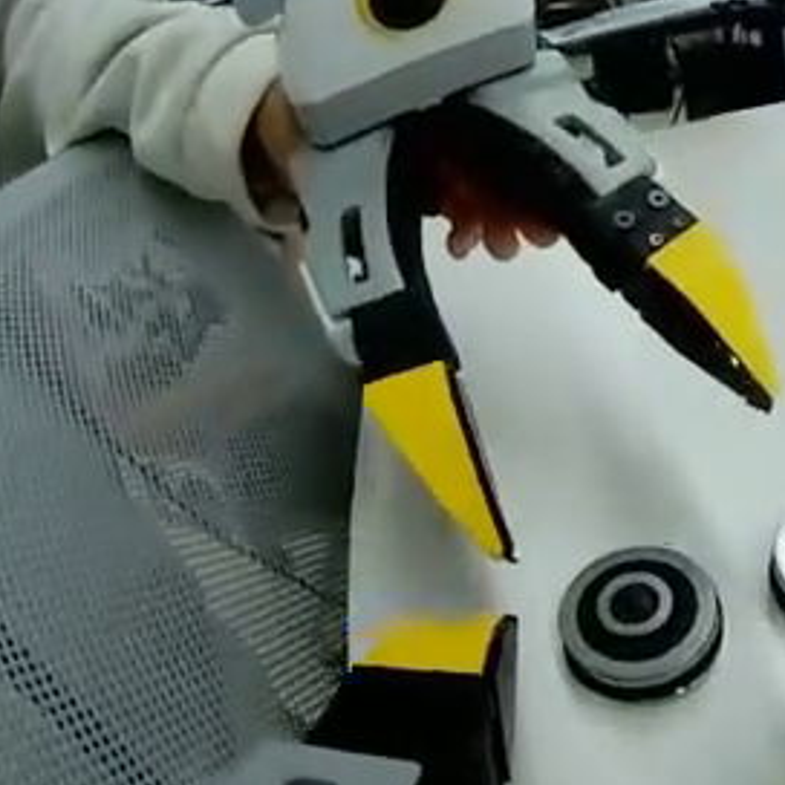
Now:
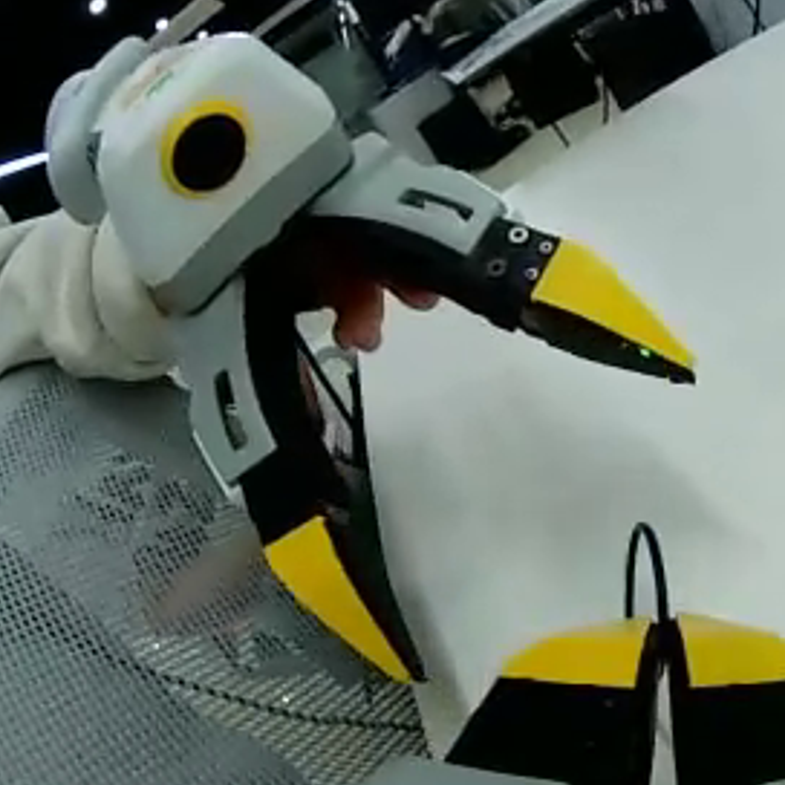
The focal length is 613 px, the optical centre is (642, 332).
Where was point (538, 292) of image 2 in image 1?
moved
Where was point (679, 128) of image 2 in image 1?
[734, 147]
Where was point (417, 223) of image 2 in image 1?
moved
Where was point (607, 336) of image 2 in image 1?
moved
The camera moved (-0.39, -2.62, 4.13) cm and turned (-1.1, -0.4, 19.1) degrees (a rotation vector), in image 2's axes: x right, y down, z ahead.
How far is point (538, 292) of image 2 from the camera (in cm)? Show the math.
Match in image 1: it moved, so can't triangulate
Depth ≈ 15.7 cm
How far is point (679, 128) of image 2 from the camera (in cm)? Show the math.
Match in image 1: (734, 147)
Lens distortion: too large to triangulate
Depth ≈ 45.2 cm
